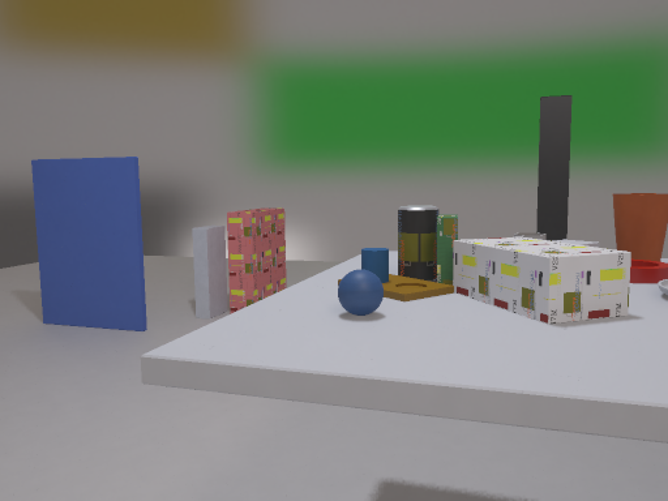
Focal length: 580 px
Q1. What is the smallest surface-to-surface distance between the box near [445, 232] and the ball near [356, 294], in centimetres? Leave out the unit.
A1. 17.6

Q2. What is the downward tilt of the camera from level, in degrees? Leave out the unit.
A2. 7

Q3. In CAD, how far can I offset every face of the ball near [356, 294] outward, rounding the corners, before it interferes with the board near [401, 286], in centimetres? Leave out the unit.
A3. 7.1

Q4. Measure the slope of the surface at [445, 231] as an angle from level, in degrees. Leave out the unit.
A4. 90

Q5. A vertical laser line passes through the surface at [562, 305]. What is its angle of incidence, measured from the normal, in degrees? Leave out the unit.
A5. 90

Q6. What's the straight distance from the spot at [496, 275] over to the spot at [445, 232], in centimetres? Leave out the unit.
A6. 13.8

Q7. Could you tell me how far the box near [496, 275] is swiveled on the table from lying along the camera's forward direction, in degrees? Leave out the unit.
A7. 19

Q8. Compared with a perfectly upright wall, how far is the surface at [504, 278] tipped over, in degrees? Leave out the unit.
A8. 0

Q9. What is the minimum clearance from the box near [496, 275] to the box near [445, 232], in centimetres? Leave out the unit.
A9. 1.2

